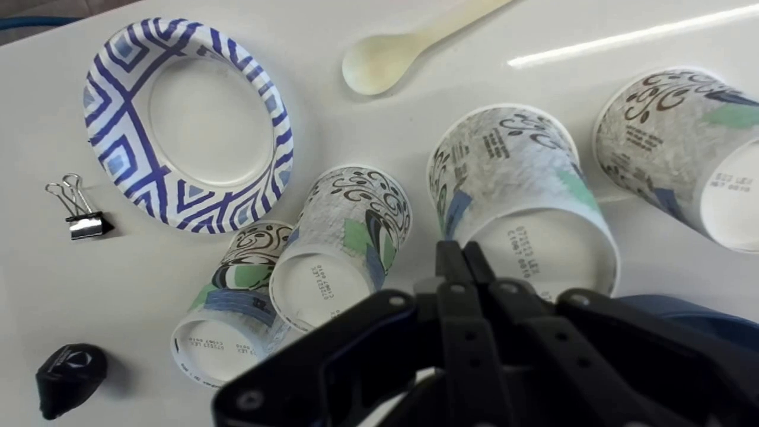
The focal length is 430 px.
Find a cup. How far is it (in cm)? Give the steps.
Position in the image: (351, 230)
Opposite edges: (294, 229), (387, 272)
Apparent size = sqrt((387 - 294)**2 + (272 - 229)**2) = 102 px
True size ~ 6.3 cm
Depth = focal length * true size / apparent size = 430 * 6.3 / 102 = 26.6 cm
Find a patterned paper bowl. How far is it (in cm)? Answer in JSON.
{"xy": [188, 122], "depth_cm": 33.7}
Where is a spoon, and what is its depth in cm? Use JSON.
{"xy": [378, 60], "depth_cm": 29.3}
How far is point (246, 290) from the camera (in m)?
0.296
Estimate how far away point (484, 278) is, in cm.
13.7
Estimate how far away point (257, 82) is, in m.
0.282
